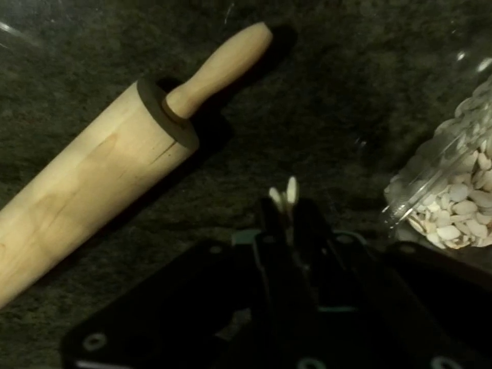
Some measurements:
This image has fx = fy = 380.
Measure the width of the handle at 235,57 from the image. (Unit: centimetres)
2.1 centimetres
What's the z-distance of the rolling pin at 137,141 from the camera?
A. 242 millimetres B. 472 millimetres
A
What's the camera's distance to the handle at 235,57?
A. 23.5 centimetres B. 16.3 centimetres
A
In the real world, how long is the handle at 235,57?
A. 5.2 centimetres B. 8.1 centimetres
B
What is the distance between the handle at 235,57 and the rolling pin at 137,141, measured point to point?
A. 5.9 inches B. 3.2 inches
B
